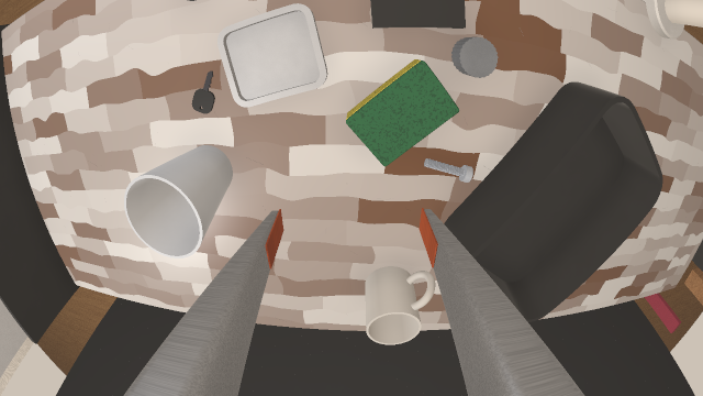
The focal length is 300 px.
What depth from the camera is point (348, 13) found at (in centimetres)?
26.0

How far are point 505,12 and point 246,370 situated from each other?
72.5cm

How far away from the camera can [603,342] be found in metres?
0.54

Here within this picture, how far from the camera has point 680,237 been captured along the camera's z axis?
0.39 meters

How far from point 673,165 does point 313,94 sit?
608 millimetres

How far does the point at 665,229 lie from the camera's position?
37.8 centimetres

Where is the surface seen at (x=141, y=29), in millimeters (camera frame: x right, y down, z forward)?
(-245, -197, 256)

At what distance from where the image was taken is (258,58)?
10.97 inches

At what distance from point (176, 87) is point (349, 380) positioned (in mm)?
579

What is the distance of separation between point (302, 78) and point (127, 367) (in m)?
0.70

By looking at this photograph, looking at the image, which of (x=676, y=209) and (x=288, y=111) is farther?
(x=676, y=209)

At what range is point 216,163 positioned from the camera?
304 millimetres

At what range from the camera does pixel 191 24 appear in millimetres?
260

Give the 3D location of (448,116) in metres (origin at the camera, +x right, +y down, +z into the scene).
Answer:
(0.092, -0.078, 0.271)

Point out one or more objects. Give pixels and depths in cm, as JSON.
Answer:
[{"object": "block", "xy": [417, 13], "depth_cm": 24.3}, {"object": "bolt", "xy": [459, 172], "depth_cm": 32.3}, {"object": "cap", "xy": [475, 56], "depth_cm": 25.1}, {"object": "key", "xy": [204, 97], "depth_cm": 29.6}, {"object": "tray", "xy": [272, 55], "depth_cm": 27.7}, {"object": "cup", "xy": [169, 209], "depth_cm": 29.8}]

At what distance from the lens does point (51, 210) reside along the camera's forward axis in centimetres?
38.2

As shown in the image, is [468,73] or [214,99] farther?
[214,99]
